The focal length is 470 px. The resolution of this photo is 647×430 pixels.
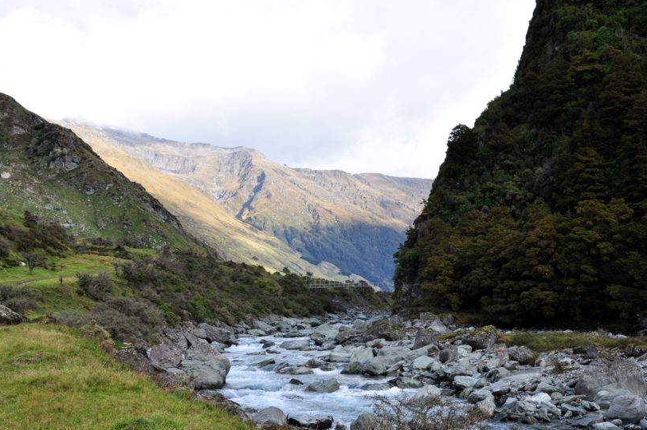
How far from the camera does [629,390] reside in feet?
69.1

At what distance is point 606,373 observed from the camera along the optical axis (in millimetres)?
22230

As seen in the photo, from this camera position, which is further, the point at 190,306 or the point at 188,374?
the point at 190,306

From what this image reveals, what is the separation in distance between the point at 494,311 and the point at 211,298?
4022 cm

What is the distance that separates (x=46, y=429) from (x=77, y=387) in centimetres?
278

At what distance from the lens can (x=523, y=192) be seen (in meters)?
62.0

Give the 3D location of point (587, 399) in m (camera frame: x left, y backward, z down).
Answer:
(-11.63, -21.09, 8.12)

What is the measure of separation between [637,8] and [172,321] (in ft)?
248

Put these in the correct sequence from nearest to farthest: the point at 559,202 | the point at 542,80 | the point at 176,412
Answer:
the point at 176,412
the point at 559,202
the point at 542,80

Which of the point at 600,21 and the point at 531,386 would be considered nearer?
the point at 531,386

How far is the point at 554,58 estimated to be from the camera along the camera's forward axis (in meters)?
75.5

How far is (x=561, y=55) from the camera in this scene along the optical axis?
73158 millimetres

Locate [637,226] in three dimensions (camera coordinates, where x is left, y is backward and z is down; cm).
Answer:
(-2640, -4035, 94)

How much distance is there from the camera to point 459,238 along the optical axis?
6185cm

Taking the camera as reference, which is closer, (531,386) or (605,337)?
(531,386)

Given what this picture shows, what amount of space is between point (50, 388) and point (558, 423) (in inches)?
727

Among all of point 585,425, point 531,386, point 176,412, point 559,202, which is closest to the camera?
point 176,412

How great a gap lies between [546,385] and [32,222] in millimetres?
73013

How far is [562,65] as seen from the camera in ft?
226

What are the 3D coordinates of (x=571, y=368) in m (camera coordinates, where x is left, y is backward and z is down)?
(-13.61, -26.22, 8.40)

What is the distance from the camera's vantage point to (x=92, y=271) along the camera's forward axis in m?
53.9

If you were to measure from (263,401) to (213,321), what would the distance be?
38.0 meters

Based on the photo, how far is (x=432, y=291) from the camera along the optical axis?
199ft
